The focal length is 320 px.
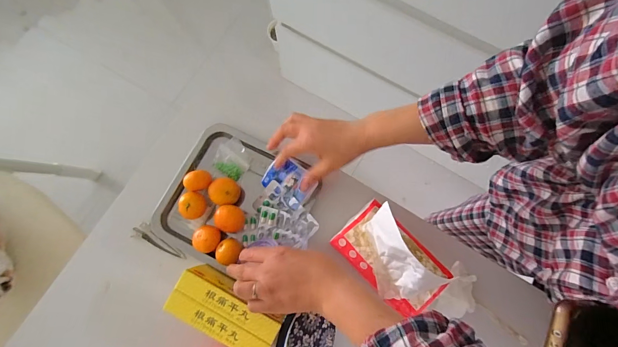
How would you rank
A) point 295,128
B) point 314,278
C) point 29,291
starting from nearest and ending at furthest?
point 314,278 < point 295,128 < point 29,291

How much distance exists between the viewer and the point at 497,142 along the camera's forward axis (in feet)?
1.161

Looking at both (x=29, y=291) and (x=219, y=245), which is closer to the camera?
(x=219, y=245)

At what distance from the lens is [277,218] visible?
46.9cm

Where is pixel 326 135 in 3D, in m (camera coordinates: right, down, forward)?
(0.023, -0.049, 0.410)

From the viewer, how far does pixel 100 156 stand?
5.266 ft

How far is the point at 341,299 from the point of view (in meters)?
0.334

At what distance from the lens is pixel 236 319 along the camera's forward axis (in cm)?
38.5

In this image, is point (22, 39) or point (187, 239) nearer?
point (187, 239)

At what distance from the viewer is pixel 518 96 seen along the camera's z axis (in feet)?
1.052

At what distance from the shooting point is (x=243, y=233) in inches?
19.30

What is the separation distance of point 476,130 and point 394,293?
218 millimetres

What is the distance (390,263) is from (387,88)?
0.797 m

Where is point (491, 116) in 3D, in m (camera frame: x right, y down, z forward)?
(0.197, -0.061, 0.346)

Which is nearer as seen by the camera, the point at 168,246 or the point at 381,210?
the point at 381,210

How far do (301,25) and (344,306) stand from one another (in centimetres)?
94.1

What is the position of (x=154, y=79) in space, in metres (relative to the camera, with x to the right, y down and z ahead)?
(-0.750, -0.457, 1.547)

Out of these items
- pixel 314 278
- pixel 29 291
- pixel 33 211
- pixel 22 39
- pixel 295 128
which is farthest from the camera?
pixel 22 39

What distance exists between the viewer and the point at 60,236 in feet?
2.568

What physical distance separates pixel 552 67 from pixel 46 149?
2.062 metres

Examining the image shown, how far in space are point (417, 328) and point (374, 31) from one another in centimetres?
80.7

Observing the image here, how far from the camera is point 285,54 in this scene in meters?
1.253

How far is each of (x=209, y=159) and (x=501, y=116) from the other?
1.347ft
